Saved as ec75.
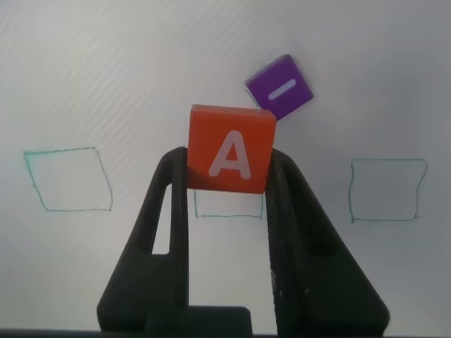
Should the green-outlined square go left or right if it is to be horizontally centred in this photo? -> right
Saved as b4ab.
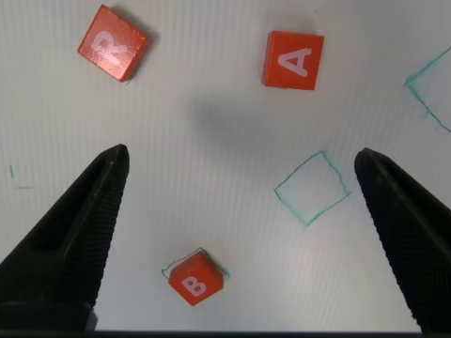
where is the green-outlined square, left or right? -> right
